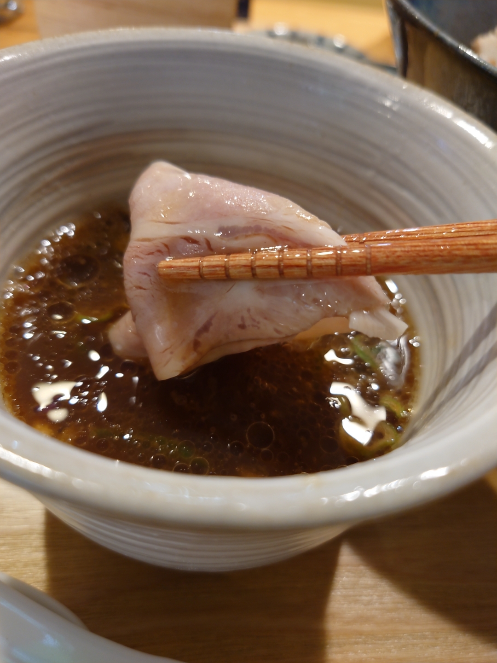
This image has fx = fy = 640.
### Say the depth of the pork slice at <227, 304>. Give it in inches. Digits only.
5.2

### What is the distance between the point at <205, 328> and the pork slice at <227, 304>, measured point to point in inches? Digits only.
0.3

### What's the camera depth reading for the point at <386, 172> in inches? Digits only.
6.2

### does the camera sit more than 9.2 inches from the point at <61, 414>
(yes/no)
no

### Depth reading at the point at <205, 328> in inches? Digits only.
5.4

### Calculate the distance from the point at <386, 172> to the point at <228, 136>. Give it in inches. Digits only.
1.7

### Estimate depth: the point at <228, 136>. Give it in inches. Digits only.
6.8

